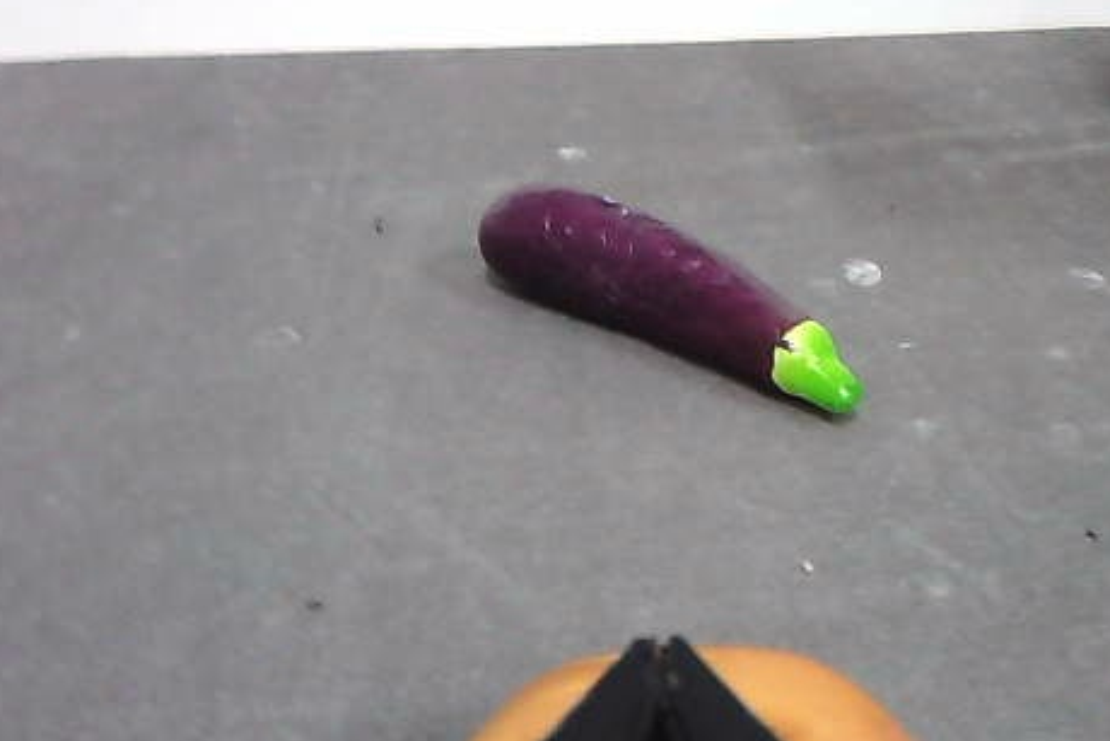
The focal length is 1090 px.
1. Wider than 2 in? I mean the eggplant at pixel <577, 252>. Yes or no?
No.
2. Tell me how far into the scene the eggplant at pixel <577, 252> sits, measured from the camera. [inches] A rough figure will do.
16 in.
